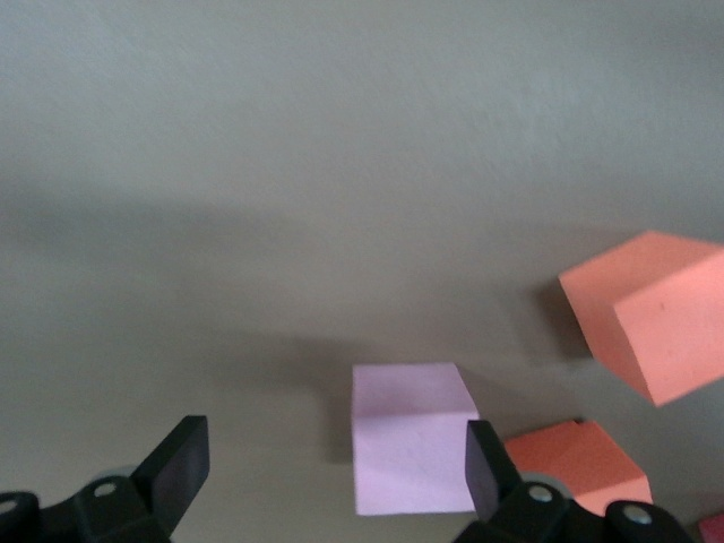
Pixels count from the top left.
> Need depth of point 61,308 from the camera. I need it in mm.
Point 61,308 sits about 255 millimetres away.
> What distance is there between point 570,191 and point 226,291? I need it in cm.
The distance is about 21 centimetres.
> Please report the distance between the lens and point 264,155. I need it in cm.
The camera is 24 centimetres from point 264,155.
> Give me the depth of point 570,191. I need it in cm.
It's roughly 25 centimetres from the lens.
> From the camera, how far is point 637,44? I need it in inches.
Depth: 9 inches.
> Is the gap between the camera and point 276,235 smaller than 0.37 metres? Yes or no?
Yes
